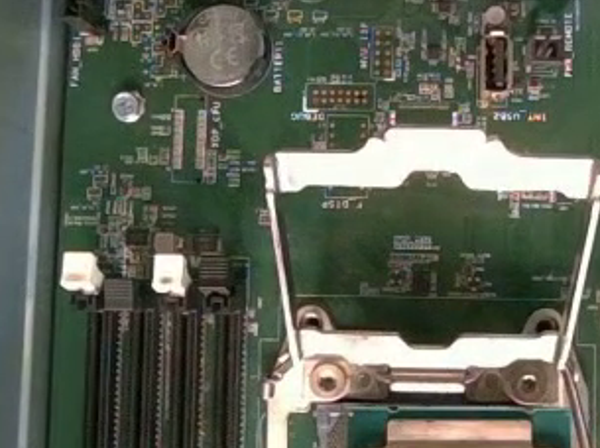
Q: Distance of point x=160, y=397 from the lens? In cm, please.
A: 19.1 centimeters.
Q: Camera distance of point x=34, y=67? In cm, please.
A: 19.3 centimeters.
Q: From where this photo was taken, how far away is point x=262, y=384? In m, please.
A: 0.189 meters.
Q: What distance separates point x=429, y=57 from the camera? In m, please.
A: 0.186 meters.
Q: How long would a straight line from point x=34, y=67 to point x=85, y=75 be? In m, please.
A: 0.012 meters.
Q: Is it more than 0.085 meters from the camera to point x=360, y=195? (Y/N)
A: Y.
